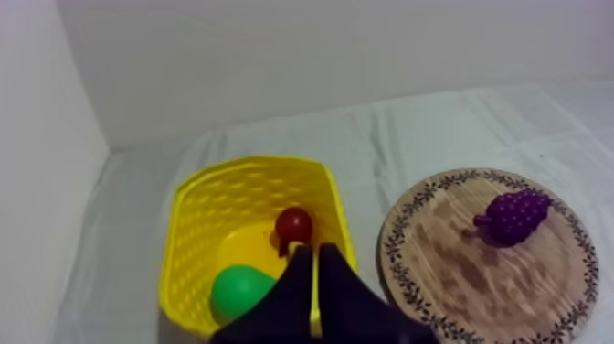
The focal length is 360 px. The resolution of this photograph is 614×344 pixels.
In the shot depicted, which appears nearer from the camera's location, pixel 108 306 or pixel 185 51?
pixel 108 306

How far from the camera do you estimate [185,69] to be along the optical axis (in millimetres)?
608

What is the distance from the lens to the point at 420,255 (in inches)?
16.20

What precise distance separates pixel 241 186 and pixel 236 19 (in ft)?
1.019

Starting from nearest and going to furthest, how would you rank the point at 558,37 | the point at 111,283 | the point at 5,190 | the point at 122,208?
the point at 5,190, the point at 111,283, the point at 122,208, the point at 558,37

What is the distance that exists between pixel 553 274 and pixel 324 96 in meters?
0.511

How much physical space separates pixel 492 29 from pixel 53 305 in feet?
3.060

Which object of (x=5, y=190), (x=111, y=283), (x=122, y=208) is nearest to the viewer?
(x=5, y=190)

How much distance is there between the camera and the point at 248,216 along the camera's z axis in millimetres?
478

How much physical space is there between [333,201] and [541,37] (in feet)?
2.206

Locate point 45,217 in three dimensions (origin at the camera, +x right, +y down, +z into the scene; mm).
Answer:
(-390, 63, 419)

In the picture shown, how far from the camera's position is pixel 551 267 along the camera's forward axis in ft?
1.175

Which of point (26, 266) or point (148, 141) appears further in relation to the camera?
point (148, 141)

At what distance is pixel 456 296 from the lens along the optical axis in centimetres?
36.1

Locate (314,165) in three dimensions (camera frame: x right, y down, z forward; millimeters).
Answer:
(9, -12, 414)

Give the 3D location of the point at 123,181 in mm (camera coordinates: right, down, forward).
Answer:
(-343, 12, 601)

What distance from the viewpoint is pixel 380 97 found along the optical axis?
0.695 metres

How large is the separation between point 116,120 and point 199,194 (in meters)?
0.361

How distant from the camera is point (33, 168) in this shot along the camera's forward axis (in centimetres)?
40.6

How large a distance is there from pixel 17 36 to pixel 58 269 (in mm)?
361

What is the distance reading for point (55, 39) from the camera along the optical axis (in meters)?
0.477

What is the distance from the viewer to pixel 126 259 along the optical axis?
1.519 feet

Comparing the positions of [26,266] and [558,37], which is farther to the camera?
[558,37]
